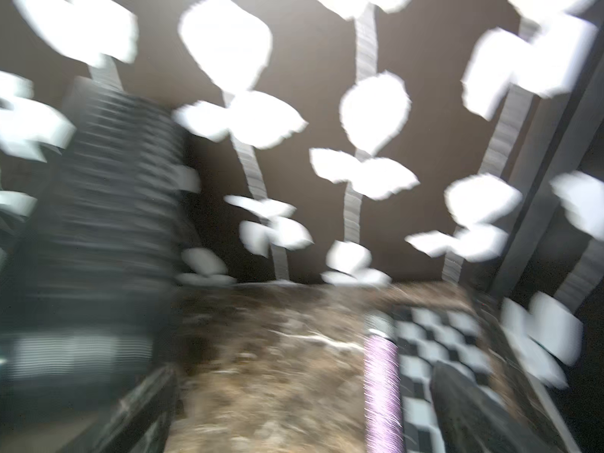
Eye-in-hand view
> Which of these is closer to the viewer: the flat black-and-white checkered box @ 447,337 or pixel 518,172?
pixel 518,172
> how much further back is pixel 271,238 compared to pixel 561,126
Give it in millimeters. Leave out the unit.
197
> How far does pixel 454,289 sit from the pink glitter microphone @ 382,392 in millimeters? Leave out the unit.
285
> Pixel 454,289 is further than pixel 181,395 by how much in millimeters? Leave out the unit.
98
